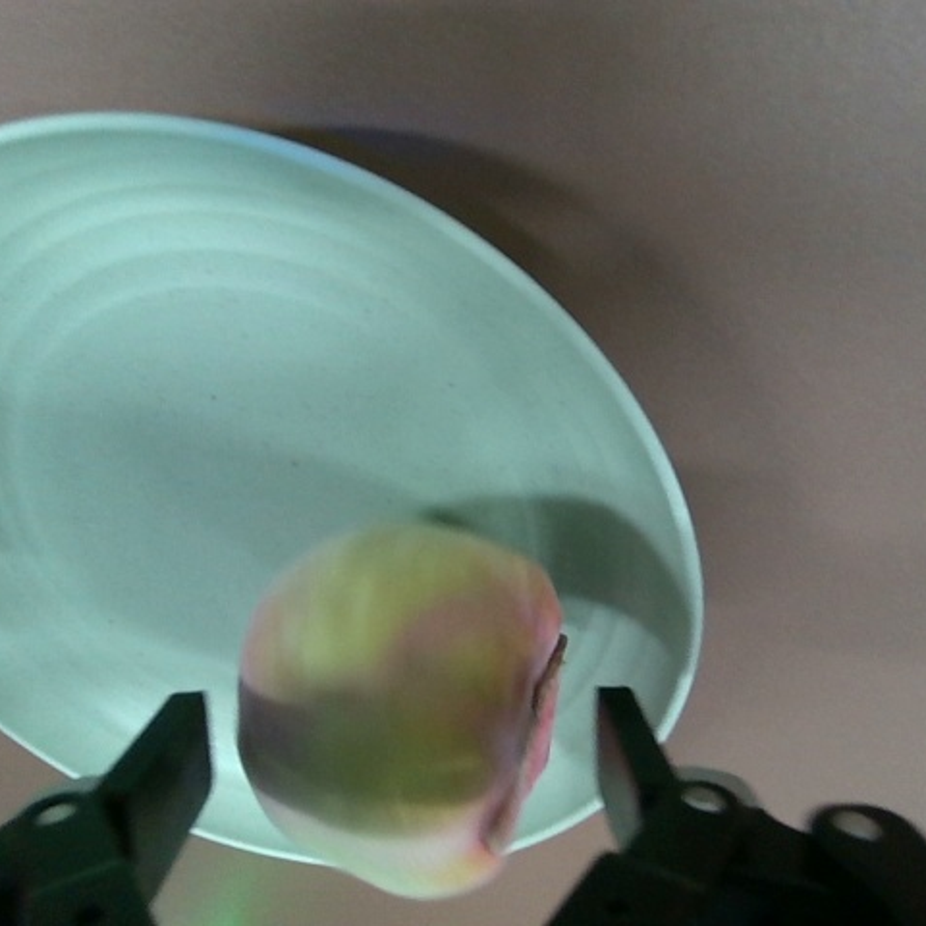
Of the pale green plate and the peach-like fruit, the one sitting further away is the pale green plate.
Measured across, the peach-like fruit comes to 6.8 centimetres.
